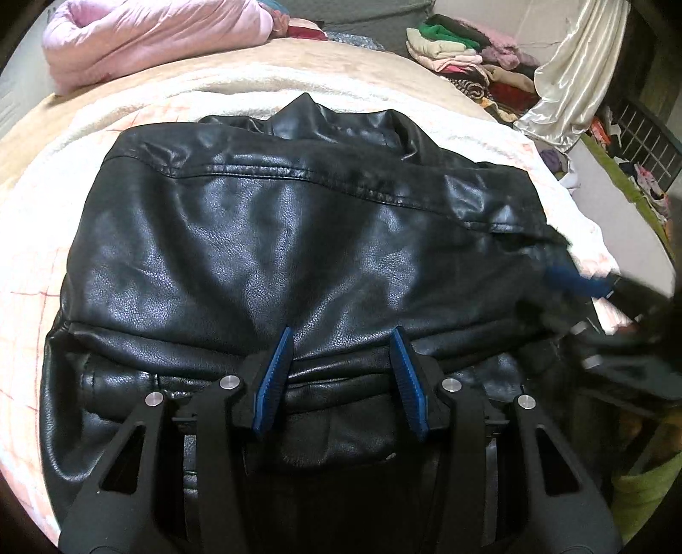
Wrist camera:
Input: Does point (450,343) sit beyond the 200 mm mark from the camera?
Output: Nope.
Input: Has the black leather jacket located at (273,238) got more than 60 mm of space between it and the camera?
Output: Yep.
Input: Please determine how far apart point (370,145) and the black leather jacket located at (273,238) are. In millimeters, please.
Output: 168 mm.
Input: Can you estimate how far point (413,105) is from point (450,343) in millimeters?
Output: 469 mm.
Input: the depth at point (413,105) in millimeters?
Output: 418 mm.
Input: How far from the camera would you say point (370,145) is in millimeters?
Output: 237 mm.
